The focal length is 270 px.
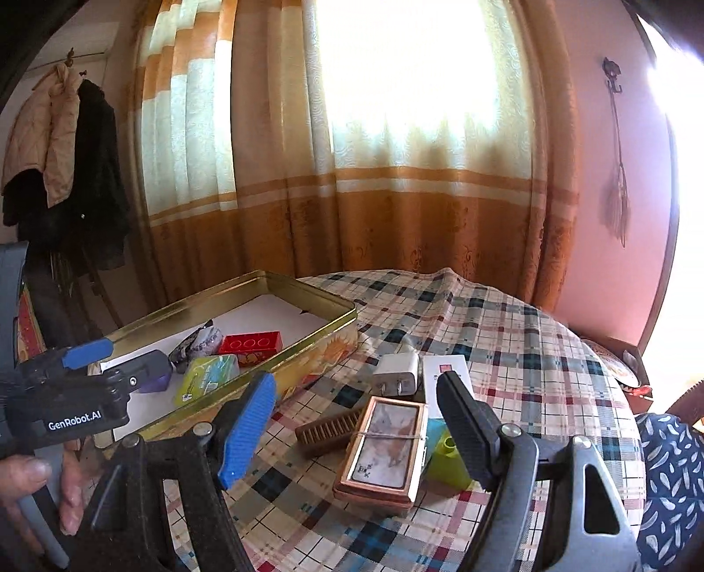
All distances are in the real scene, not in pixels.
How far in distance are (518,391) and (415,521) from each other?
0.493 ft

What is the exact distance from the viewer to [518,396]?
203 millimetres

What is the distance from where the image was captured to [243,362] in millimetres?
251

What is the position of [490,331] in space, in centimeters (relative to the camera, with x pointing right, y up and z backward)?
(16.2, -3.4, -29.6)

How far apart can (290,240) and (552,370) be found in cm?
76.5

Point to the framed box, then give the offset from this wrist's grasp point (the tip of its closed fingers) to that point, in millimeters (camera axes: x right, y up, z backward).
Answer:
[383, 453], offset (14, -45, -1)

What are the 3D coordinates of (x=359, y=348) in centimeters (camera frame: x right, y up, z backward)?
(0.4, -5.0, -29.6)

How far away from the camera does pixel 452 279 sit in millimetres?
391

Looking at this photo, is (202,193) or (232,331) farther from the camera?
(202,193)

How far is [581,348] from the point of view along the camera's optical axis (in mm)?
229

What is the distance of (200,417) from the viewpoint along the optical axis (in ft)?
0.515

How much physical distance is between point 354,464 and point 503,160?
2.256ft

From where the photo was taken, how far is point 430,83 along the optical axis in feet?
1.574

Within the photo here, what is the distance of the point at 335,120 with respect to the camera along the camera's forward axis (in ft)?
1.937

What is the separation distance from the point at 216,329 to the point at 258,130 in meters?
0.649

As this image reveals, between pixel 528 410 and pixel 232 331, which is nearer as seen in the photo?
pixel 528 410

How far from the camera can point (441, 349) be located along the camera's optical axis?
284 millimetres

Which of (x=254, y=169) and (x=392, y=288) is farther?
(x=254, y=169)
